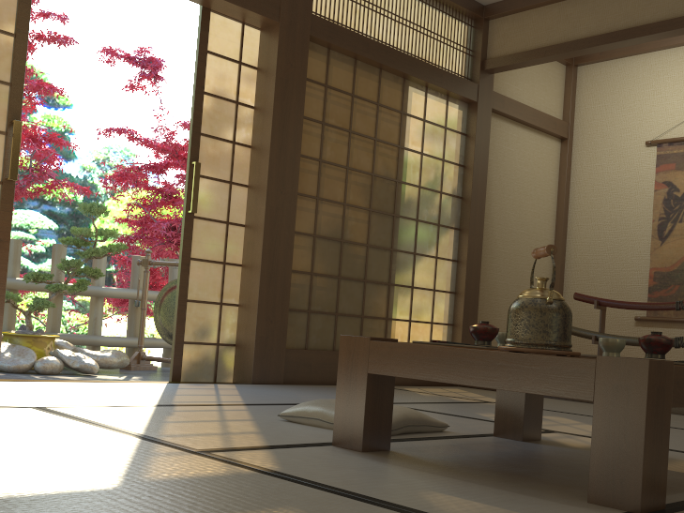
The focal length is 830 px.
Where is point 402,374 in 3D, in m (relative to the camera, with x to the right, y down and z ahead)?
(0.18, 0.34, 2.42)

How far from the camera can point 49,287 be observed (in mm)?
6299

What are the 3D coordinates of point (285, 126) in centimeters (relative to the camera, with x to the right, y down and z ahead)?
(-35, -81, 520)

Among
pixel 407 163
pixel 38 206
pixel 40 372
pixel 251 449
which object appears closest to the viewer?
pixel 251 449

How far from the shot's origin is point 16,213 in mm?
10400

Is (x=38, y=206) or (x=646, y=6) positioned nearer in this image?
(x=646, y=6)

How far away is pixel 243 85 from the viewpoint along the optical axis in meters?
5.22

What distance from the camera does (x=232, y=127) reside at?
16.9 feet

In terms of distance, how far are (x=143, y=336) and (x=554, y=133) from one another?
13.1ft

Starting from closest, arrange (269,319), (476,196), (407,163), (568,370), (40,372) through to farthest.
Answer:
1. (568,370)
2. (269,319)
3. (40,372)
4. (407,163)
5. (476,196)

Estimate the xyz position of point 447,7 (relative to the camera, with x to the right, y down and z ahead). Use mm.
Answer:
(799, -1900, 6485)

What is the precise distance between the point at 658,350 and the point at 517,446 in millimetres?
696

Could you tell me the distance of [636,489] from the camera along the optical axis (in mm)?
1891

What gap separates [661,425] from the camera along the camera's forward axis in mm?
1954

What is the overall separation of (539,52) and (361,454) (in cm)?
460

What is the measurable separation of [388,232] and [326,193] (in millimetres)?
667

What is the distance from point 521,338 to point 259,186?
3.15 metres

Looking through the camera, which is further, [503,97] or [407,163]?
[503,97]

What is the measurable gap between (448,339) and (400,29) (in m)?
2.35

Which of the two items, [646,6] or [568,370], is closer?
[568,370]

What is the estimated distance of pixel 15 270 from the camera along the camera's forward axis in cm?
677

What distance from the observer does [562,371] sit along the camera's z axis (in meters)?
2.06

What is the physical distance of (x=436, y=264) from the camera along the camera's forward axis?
6373 millimetres
